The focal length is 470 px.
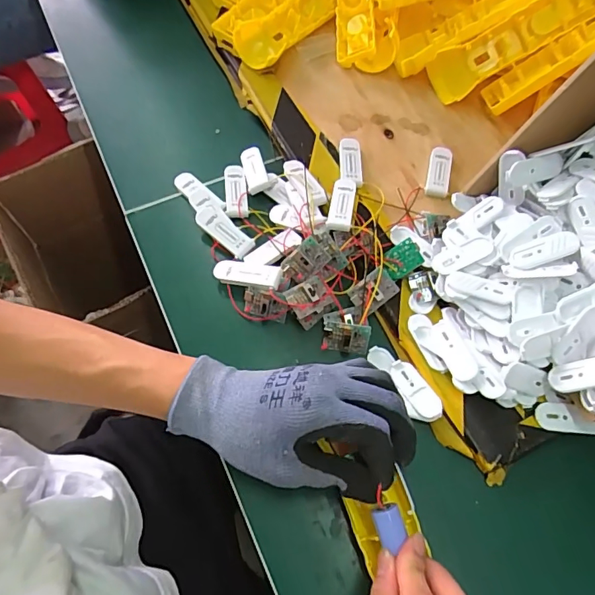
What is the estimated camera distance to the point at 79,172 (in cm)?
73.3

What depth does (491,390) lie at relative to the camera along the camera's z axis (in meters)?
0.335

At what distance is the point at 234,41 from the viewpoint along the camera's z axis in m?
0.497

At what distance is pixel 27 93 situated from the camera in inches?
45.34

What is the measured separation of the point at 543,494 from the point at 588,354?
0.339 feet

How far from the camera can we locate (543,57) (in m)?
0.443

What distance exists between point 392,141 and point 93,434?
17.56 inches

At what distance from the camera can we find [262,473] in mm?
299

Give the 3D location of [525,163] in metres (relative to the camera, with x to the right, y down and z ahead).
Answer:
(0.171, -0.101, 0.354)

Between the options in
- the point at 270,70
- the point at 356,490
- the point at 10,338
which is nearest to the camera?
the point at 356,490

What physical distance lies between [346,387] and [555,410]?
162 millimetres

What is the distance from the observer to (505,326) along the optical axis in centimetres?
34.4

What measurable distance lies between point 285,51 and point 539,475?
18.20 inches

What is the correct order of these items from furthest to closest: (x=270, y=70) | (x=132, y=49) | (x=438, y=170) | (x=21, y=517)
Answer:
(x=132, y=49) > (x=270, y=70) > (x=438, y=170) > (x=21, y=517)

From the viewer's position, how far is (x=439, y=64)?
0.464 m

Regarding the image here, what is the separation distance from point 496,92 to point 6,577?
0.582 meters

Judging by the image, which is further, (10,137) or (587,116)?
(10,137)

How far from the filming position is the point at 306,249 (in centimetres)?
38.4

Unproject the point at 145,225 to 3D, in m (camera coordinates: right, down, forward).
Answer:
(-0.142, -0.068, 0.441)

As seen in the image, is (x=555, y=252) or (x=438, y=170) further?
(x=438, y=170)

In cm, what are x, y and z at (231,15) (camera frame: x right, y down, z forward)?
(-7.2, -30.7, 51.3)

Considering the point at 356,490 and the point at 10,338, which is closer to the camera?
the point at 356,490
